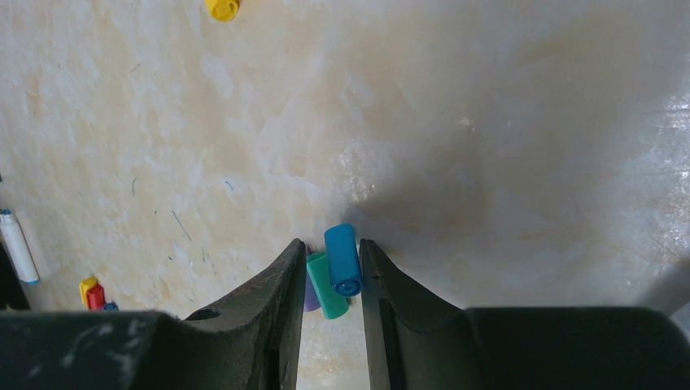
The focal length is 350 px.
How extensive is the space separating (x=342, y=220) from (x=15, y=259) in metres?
0.55

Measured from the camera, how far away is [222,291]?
0.23 metres

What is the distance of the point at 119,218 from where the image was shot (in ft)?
0.92

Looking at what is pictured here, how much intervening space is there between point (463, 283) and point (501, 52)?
0.265 feet

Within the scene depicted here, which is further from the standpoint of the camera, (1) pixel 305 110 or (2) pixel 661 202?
(1) pixel 305 110

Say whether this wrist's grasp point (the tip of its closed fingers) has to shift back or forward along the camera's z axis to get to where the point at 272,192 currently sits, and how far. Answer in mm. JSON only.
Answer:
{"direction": "forward", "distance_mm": 25}

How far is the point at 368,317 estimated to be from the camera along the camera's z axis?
11.9cm

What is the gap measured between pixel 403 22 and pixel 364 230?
0.264ft

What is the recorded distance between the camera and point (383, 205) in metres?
0.14

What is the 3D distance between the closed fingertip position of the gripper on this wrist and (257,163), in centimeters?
5.9

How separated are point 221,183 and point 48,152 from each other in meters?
0.25

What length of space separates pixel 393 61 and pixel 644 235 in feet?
0.30

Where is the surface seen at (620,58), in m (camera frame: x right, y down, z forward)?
(0.070, -0.035, 0.089)

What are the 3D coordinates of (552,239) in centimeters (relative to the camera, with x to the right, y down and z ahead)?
(6.5, 1.3, 11.0)

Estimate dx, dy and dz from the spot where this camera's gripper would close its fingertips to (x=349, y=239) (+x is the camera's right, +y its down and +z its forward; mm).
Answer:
(6, -3, -2)

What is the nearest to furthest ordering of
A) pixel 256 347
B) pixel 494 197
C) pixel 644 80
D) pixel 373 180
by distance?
pixel 256 347 → pixel 644 80 → pixel 494 197 → pixel 373 180

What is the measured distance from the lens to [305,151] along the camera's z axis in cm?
15.5

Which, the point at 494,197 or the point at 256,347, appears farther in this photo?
the point at 494,197

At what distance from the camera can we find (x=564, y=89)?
0.318 feet

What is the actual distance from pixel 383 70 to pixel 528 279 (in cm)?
8.7

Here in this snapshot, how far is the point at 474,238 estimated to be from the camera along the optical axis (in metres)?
0.12

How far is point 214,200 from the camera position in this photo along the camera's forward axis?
0.20 m

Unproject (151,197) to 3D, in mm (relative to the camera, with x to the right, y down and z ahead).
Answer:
(-134, 0, 243)

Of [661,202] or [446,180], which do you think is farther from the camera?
[446,180]

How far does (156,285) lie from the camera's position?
0.28 meters

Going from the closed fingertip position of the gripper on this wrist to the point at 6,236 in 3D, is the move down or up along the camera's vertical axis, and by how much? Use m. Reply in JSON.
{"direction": "down", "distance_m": 0.031}

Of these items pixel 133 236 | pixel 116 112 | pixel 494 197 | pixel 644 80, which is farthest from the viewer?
pixel 133 236
